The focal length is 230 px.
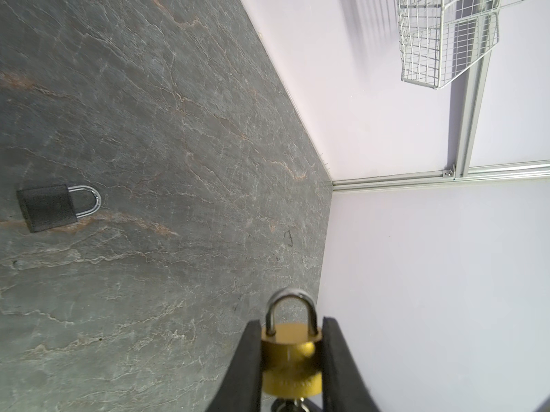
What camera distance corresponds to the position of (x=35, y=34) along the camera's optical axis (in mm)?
201

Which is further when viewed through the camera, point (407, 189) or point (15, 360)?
point (407, 189)

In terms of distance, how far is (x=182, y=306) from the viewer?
306 mm

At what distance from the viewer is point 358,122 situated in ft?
2.080

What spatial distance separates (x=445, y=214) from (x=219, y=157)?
2.213 feet

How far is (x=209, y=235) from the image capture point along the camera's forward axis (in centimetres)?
34.7

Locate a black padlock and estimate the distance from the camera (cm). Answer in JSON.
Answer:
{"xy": [47, 208], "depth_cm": 19.4}

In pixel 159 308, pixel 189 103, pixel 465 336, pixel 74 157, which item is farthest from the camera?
pixel 465 336

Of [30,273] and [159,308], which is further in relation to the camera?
[159,308]

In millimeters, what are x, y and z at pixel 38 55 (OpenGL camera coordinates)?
(-196, 118, -202)

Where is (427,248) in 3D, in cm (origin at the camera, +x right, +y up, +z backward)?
(44.3, -11.5, -65.1)

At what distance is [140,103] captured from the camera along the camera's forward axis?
0.270 m

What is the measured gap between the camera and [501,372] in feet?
1.588

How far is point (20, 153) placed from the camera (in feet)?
0.631

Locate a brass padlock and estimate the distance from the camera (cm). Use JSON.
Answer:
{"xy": [289, 359], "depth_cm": 7.3}

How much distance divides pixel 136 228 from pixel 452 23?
0.586m

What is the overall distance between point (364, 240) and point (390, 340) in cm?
26.7

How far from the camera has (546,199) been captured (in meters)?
0.568

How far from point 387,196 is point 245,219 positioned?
0.569m
